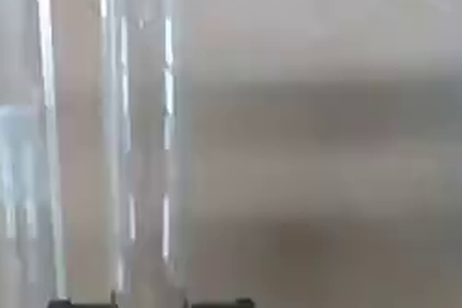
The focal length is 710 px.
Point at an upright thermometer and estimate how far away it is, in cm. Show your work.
Position in the image: (144, 216)
Opposite edges: (112, 260), (180, 259)
Size in pixels = √((180 − 112)² + (260 − 259)²) = 68 px
Real size ≈ 3.2 cm
Distance = focal length × real size ÷ size in pixels = 710 × 3.2 ÷ 68 = 33.4 cm
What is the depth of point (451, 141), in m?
0.30
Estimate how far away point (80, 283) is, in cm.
34.5
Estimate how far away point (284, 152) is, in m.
0.32
